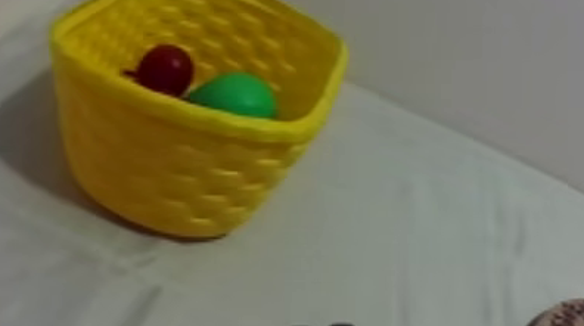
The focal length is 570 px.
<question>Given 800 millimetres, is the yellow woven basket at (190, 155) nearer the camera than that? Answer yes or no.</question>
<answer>Yes</answer>
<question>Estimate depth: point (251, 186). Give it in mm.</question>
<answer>Close to 346 millimetres.</answer>
